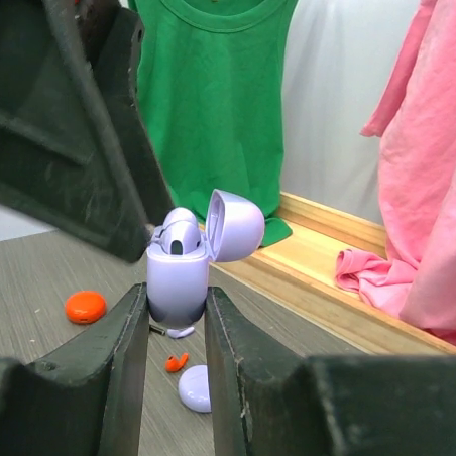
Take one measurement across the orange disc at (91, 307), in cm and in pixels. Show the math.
Physical size ≈ 4.8 cm
Endpoints: (66, 307), (106, 307)
Size in pixels = 106 - 66 = 40 px
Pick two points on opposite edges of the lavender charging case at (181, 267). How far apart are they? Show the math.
Physical size ≈ 4.6 cm
Endpoints: (149, 308), (240, 197)
Size in pixels = sqrt((240 - 149)^2 + (308 - 197)^2) = 144 px
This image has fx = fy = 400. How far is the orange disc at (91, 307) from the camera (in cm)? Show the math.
Distance from the camera = focal length * physical size / size in pixels = 400 * 4.8 / 40 = 48.0 cm
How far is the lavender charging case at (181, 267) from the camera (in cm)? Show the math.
Distance from the camera = focal length * physical size / size in pixels = 400 * 4.6 / 144 = 12.8 cm
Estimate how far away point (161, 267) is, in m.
0.121
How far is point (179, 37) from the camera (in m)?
0.576
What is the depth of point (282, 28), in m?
0.635
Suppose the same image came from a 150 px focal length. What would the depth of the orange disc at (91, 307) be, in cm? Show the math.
Distance from the camera = focal length * physical size / size in pixels = 150 * 4.8 / 40 = 18.0 cm
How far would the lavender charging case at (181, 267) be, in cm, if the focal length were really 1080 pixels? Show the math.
Distance from the camera = focal length * physical size / size in pixels = 1080 * 4.6 / 144 = 34.5 cm
